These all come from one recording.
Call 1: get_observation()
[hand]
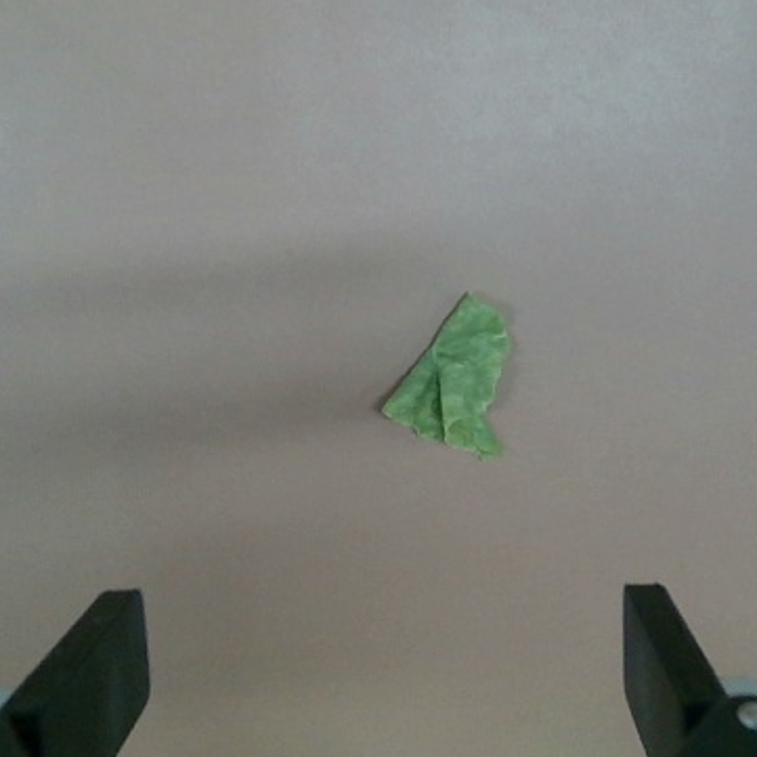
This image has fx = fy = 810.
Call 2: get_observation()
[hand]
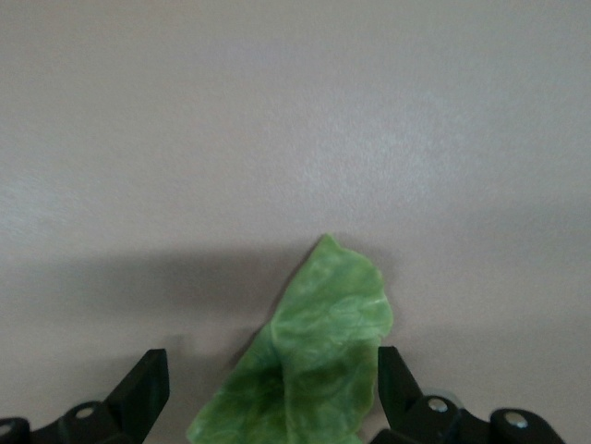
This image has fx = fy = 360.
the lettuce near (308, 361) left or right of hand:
Right.
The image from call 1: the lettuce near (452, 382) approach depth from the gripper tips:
42.9 centimetres.
